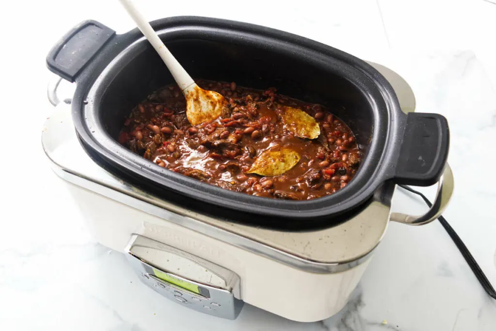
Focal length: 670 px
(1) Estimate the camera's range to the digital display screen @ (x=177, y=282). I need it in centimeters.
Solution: 75.2 cm
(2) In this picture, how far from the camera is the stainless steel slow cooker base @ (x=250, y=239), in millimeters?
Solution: 670 mm
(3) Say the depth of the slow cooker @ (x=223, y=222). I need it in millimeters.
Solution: 676 mm
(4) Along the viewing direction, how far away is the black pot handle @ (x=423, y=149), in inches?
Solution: 26.9 in
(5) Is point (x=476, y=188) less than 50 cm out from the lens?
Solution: No
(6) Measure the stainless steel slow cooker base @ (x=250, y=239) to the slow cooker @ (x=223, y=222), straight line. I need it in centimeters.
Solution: 3.2 cm
